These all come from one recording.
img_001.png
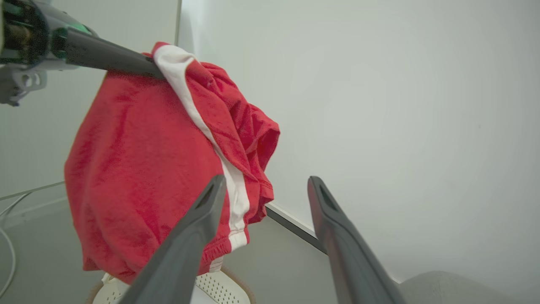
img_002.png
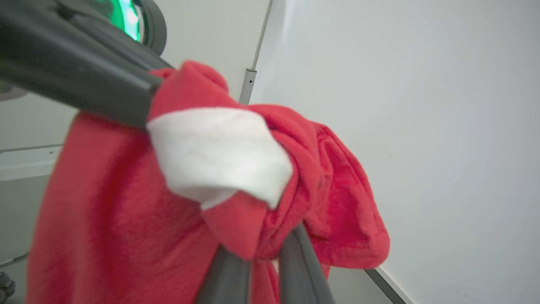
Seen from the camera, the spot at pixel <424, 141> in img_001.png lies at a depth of 54 cm.
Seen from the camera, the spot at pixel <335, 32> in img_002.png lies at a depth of 55 cm.
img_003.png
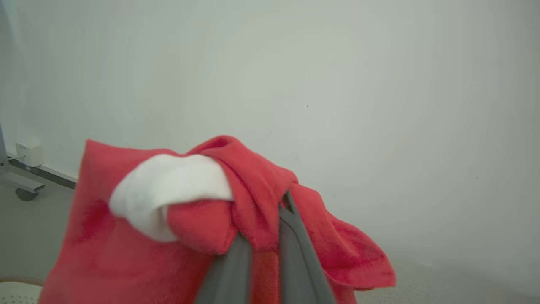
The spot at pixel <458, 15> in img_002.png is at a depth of 37 cm.
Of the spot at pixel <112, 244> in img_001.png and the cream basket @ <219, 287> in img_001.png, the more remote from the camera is the cream basket @ <219, 287> in img_001.png.
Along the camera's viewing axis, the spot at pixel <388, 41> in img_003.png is 49 cm out.
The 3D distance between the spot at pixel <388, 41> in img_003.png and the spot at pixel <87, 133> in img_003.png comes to 101 cm.
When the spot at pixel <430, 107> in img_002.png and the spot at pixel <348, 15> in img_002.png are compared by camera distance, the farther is the spot at pixel <348, 15> in img_002.png.
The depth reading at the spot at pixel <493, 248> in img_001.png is 50 cm.
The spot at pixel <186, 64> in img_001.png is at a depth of 14 cm.
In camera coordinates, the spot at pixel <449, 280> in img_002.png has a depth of 43 cm.
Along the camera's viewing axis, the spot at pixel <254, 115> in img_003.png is 61 cm out.
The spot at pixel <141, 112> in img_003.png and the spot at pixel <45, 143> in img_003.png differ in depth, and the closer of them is the spot at pixel <141, 112> in img_003.png.
